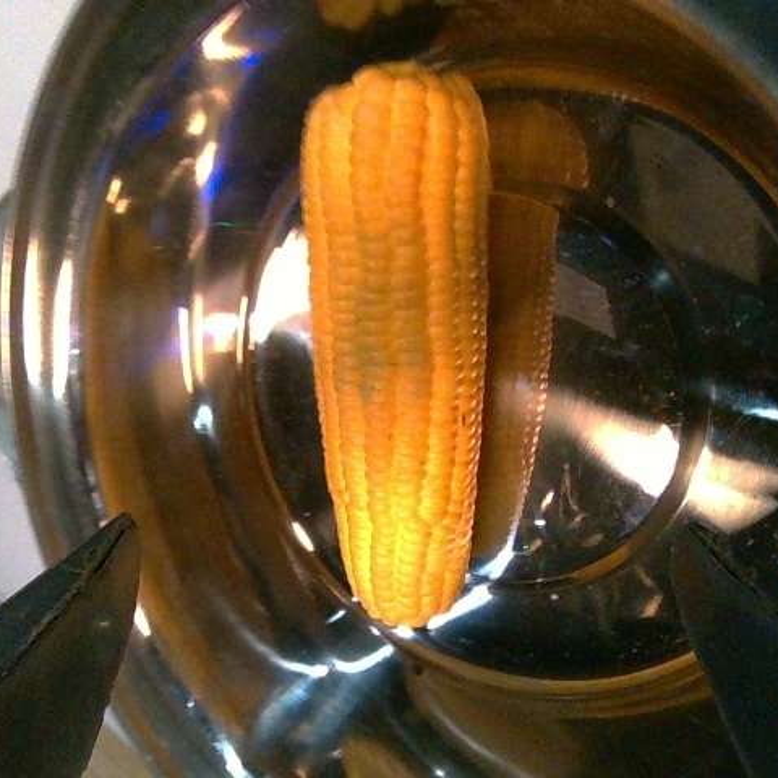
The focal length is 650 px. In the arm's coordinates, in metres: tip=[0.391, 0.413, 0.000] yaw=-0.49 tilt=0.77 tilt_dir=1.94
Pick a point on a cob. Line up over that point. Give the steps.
Cob: pixel (396, 141)
Going straight down, the gripper lands at: (593, 462)
Error right in the picture ≈ -0.024 m
Error up in the picture ≈ 0.075 m
Picture right, in the arm's axes = (cos(yaw), sin(yaw)) = (cos(-0.49), sin(-0.49)) = (0.882, -0.471)
Picture up, in the arm's axes = (-sin(yaw), cos(yaw)) = (0.471, 0.882)
Move = error right × picture right + error up × picture up = -0.024 × (0.882, -0.471) + 0.075 × (0.471, 0.882) = (0.014, 0.077) m
Target = tip + move = (0.391, 0.413) + (0.014, 0.077) = (0.405, 0.490) m
Distance to move = √(0.014² + 0.077²) = 0.078 m
Lined up before the move (within 0.02 m)? 0.078 ≥ 0.02, so no
